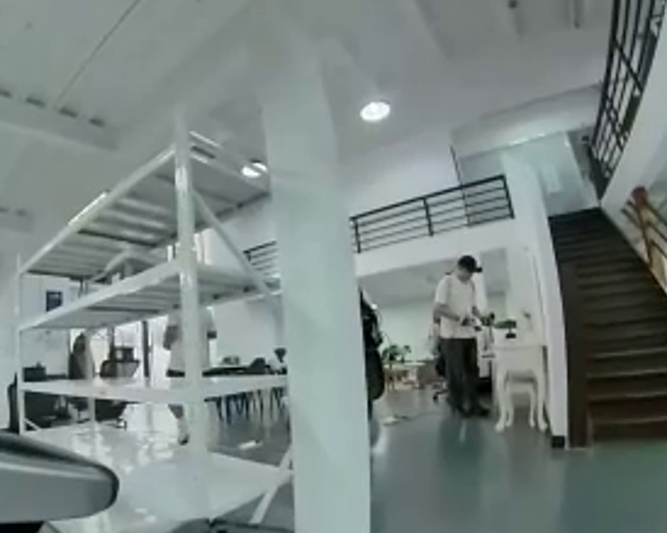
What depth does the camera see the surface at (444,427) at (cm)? 357.1 cm.
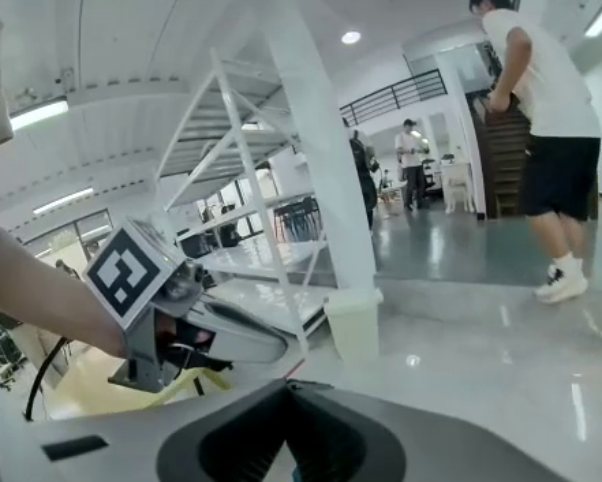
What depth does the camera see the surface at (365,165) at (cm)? 240.7 cm.
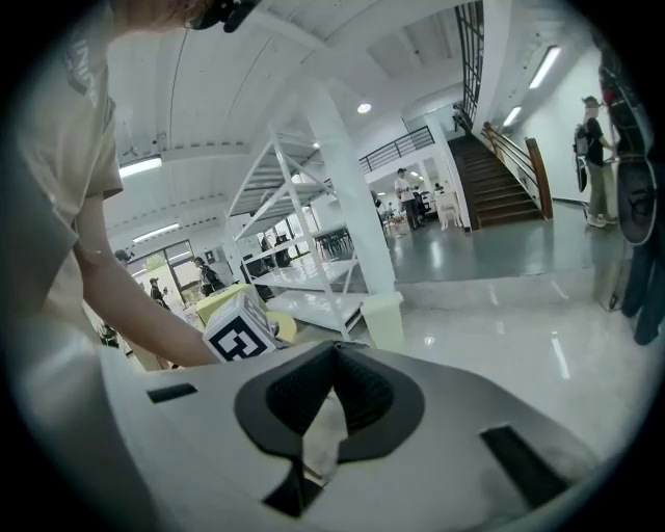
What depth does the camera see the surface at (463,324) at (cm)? 101.9 cm.
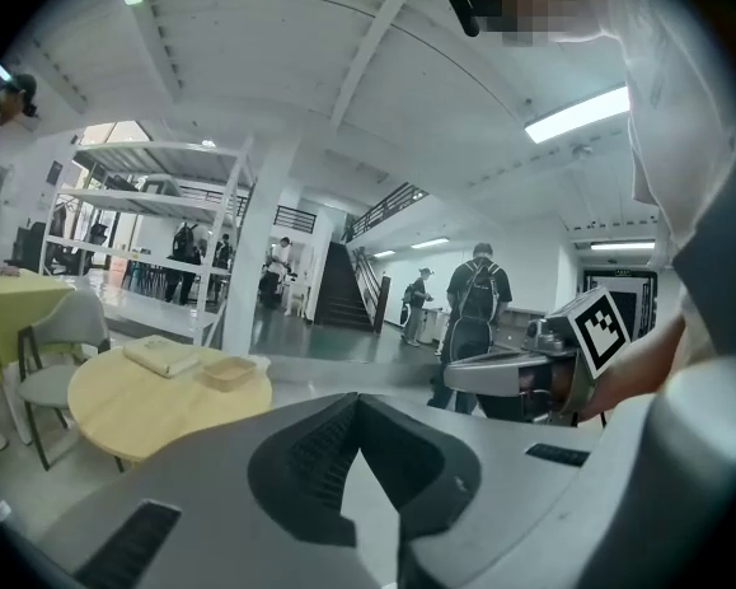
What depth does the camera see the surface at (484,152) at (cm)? 170.7 cm.
